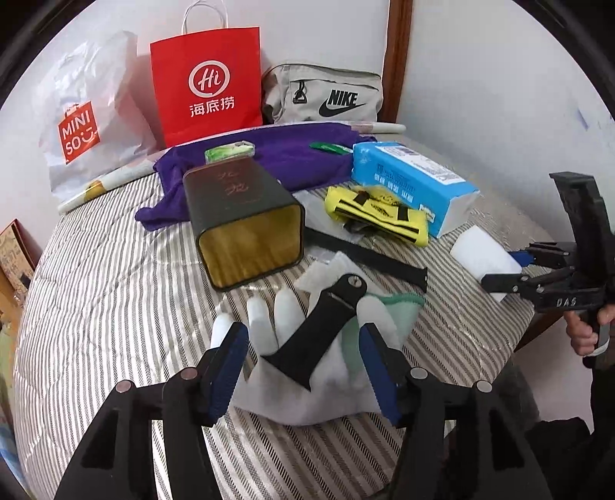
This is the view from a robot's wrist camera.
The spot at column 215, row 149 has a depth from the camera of 321 millimetres.
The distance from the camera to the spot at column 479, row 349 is 149 millimetres.
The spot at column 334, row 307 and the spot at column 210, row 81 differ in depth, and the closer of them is the spot at column 334, row 307.
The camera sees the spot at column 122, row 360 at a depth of 132 millimetres.
